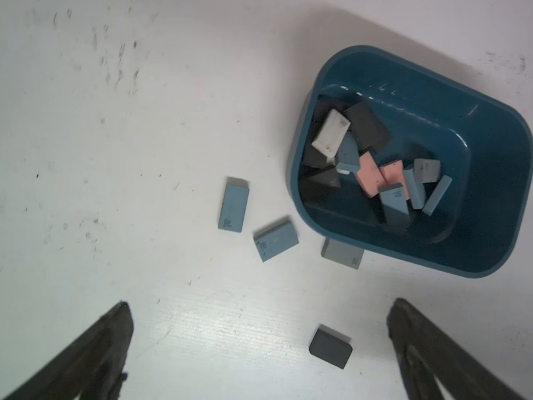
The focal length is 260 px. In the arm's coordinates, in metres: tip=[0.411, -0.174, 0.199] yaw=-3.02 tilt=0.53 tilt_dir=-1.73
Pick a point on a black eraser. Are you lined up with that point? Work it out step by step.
Black eraser: at (331, 349)
Spot straight below the gripper: (235, 226)
Offset right in the image ≈ 0.108 m
Offset up in the image ≈ -0.134 m
Image right, in the arm's axes = (cos(yaw), sin(yaw)) = (cos(-3.02), sin(-3.02)) = (-0.993, -0.121)
Image up, in the arm's axes = (-sin(yaw), cos(yaw)) = (0.121, -0.993)
Move = offset right × image right + offset up × image up = 0.108 × (-0.993, -0.121) + (-0.134) × (0.121, -0.993) = (-0.123, 0.120) m
New position = tip + move = (0.411, -0.174) + (-0.123, 0.120) = (0.288, -0.054) m
Length of the move = √((-0.123)² + 0.120²) = 0.172 m
Lined up (within 0.02 m)? 0.172 ≥ 0.02, so no
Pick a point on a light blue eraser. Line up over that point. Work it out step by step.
Light blue eraser: at (444, 182)
Spot straight below the gripper: (235, 226)
Offset right in the image ≈ 0.236 m
Offset up in the image ≈ 0.040 m
Image right, in the arm's axes = (cos(yaw), sin(yaw)) = (cos(-3.02), sin(-3.02)) = (-0.993, -0.121)
Image up, in the arm's axes = (-sin(yaw), cos(yaw)) = (0.121, -0.993)
Move = offset right × image right + offset up × image up = 0.236 × (-0.993, -0.121) + 0.040 × (0.121, -0.993) = (-0.230, -0.068) m
New position = tip + move = (0.411, -0.174) + (-0.230, -0.068) = (0.181, -0.242) m
Length of the move = √((-0.230)² + (-0.068)²) = 0.240 m
Lined up before the move (within 0.02 m)? 0.240 ≥ 0.02, so no
